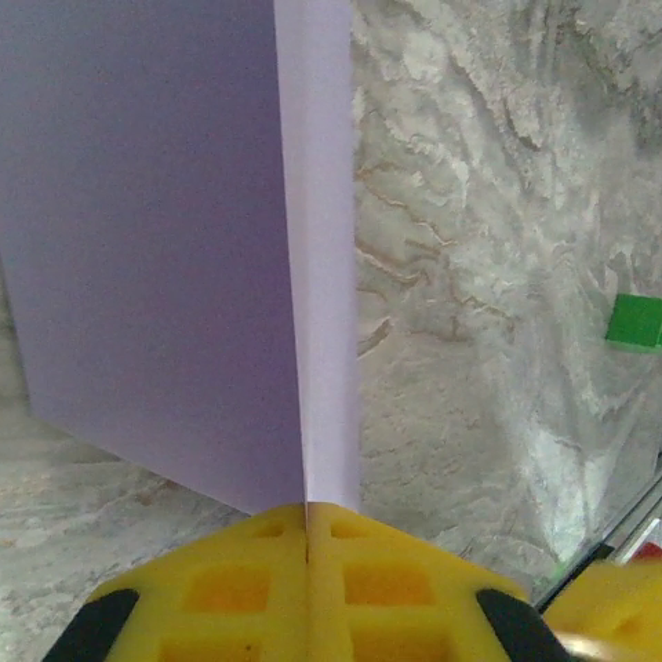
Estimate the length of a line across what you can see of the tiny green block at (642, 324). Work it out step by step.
True span ≈ 3.4 cm
Opposite edges: (636, 349), (649, 297)
Span in the image = √((649 - 636)² + (349 - 297)²) = 54 px
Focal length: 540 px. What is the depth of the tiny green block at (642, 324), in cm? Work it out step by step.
Distance from the camera = focal length · true span / span in the image = 540 · 3.4 / 54 = 34.0 cm
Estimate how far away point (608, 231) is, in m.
0.316
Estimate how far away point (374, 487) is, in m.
0.195
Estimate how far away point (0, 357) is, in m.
0.101
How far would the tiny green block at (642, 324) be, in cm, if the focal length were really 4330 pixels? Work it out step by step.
Distance from the camera = focal length · true span / span in the image = 4330 · 3.4 / 54 = 272.6 cm
